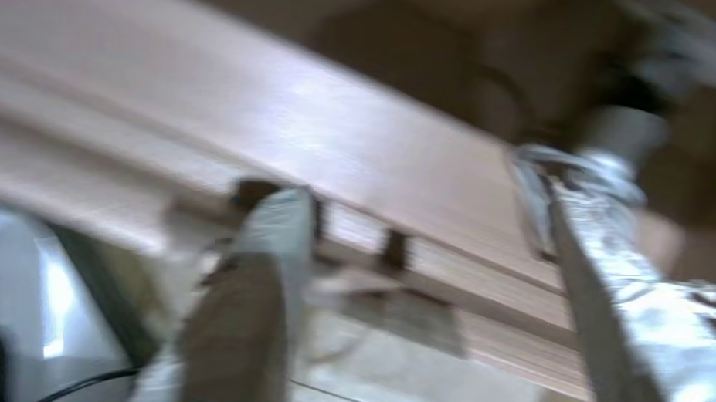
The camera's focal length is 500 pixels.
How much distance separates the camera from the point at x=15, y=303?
Estimated at 15.9 inches.
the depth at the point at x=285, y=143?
Around 15.1 inches.
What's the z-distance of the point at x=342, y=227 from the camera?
Depth: 15.6 inches.
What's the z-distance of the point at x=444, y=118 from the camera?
That's 15.7 inches.
